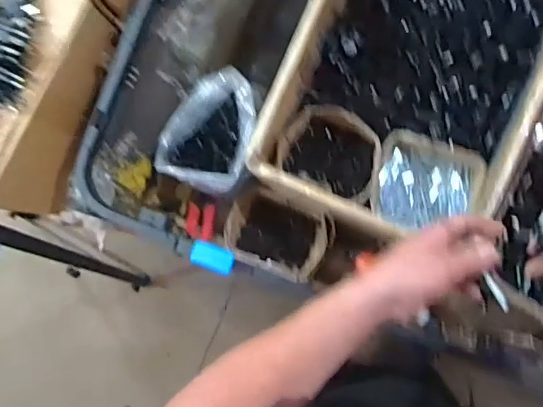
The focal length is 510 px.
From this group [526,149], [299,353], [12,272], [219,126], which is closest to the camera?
[299,353]

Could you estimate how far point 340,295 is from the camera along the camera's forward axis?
50.6cm

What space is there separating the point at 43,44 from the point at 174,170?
0.849ft

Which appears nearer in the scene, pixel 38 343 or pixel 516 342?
pixel 516 342

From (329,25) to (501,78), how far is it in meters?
0.292

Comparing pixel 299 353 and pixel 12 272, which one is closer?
pixel 299 353

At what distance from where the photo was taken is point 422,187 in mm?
841

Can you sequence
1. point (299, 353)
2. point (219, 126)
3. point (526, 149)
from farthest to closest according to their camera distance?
point (219, 126) > point (526, 149) > point (299, 353)

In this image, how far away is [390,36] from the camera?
0.854 m

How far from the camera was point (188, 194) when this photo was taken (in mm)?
939

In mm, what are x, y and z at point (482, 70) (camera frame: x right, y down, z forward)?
(340, -215, 826)

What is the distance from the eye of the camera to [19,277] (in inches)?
67.21

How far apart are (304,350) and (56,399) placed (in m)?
1.593

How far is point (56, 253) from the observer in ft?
3.173

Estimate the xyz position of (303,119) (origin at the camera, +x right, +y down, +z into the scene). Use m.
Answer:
(0.054, -0.140, 0.852)

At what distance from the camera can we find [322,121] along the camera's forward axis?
854 millimetres

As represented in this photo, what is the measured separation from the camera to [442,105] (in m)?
0.842

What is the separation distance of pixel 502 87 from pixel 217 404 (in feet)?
2.116

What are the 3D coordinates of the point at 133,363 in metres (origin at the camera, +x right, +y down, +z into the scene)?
(-0.479, 0.555, 1.768)

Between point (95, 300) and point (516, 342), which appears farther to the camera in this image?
point (95, 300)

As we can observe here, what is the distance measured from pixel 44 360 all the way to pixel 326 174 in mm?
1396

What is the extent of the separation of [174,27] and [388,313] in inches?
20.45

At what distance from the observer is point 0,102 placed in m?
0.733
